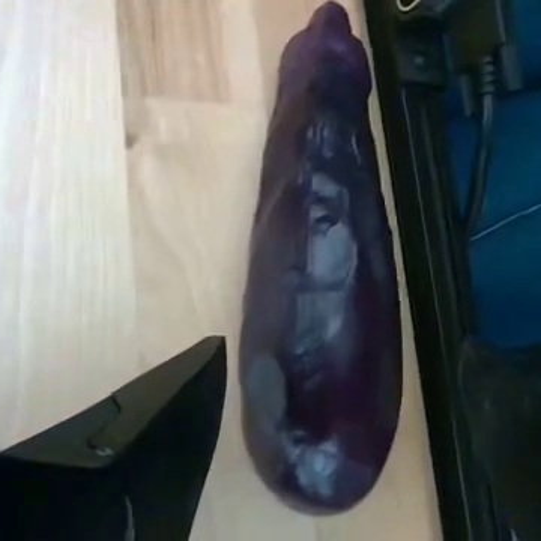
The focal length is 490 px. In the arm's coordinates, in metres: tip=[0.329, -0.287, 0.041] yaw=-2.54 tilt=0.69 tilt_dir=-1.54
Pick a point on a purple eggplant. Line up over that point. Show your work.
Purple eggplant: at (322, 286)
Going straight down, the gripper lands at: (304, 363)
Gap right in the image ≈ 0.004 m
Gap up in the image ≈ 0.020 m
Image right, in the arm's axes = (cos(yaw), sin(yaw)) = (cos(-2.54), sin(-2.54)) = (-0.824, -0.566)
Image up, in the arm's axes = (-sin(yaw), cos(yaw)) = (0.566, -0.824)
Move = gap right × image right + gap up × image up = 0.004 × (-0.824, -0.566) + 0.020 × (0.566, -0.824) = (0.008, -0.019) m
Goal = tip + move = (0.329, -0.287) + (0.008, -0.019) = (0.337, -0.306) m
Distance to move = √(0.008² + (-0.019)²) = 0.021 m
Lined up before moving (within 0.02 m)? 0.021 ≥ 0.02, so no
